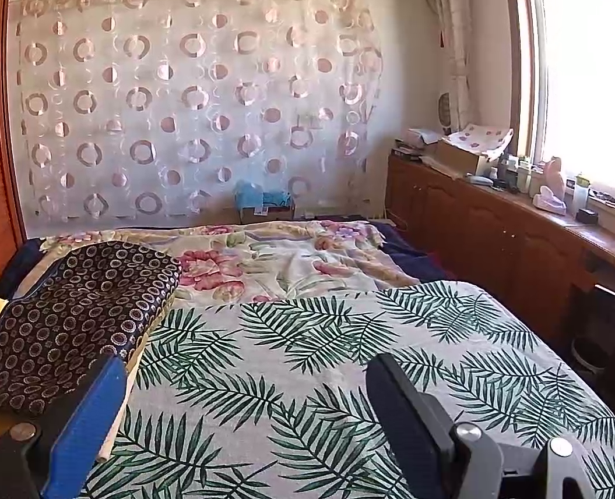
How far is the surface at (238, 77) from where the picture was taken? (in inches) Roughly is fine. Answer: 71 inches
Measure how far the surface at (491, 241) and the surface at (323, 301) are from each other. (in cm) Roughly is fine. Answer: 134 centimeters
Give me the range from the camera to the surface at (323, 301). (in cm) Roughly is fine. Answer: 50 centimeters
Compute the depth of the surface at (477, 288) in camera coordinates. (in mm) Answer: 563 millimeters
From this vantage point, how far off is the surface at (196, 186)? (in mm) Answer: 1945 millimeters
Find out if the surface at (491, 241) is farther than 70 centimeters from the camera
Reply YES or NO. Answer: YES
